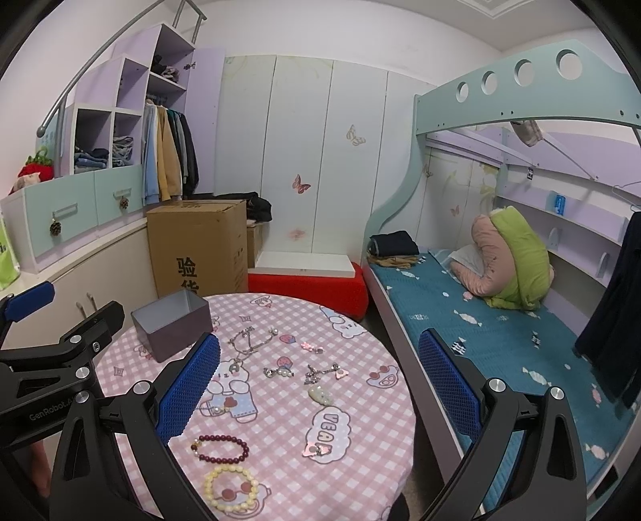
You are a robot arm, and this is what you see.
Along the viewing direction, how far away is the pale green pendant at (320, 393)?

1 ft

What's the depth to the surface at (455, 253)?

5 ft

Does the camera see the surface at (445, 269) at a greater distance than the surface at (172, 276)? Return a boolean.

True

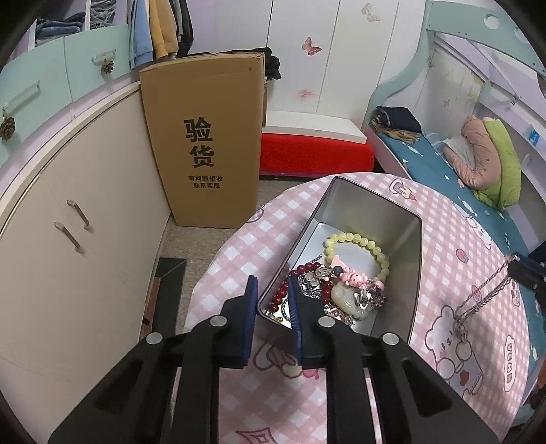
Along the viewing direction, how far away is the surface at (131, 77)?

2 ft

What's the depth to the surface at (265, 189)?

4 ft

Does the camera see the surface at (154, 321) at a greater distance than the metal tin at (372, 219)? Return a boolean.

True

